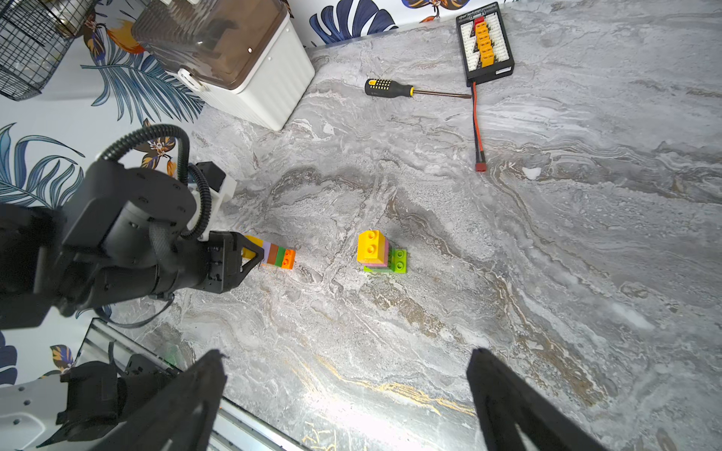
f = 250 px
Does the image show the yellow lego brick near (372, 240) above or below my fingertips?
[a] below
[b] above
b
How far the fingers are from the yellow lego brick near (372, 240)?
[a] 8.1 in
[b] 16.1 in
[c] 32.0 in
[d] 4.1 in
a
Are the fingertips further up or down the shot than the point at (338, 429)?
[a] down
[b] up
b
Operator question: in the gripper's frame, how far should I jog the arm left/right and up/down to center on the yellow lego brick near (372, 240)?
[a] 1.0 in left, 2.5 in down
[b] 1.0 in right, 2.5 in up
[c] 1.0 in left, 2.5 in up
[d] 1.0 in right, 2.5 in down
d
